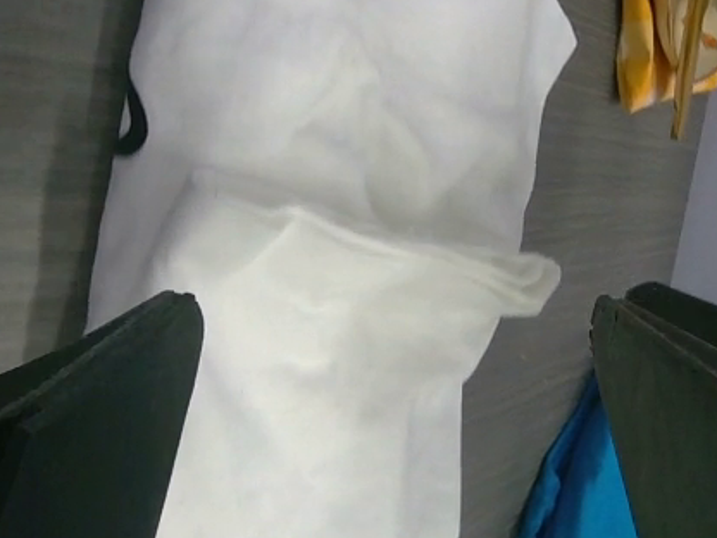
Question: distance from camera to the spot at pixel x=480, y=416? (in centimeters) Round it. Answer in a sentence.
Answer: The z-distance from the camera to the spot at pixel x=480, y=416 is 43 cm.

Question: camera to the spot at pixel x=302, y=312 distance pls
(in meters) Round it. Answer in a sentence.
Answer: Measured from the camera, the spot at pixel x=302, y=312 is 0.26 m away.

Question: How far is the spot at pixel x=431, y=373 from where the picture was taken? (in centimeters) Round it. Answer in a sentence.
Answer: The range from the camera to the spot at pixel x=431, y=373 is 33 cm.

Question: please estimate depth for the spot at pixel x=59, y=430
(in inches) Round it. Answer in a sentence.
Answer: From the lens, the spot at pixel x=59, y=430 is about 4 in away.

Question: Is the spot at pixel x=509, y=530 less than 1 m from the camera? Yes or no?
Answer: Yes.

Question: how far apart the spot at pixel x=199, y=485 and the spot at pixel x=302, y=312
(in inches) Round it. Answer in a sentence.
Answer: The vector from the spot at pixel x=199, y=485 to the spot at pixel x=302, y=312 has a length of 3 in.

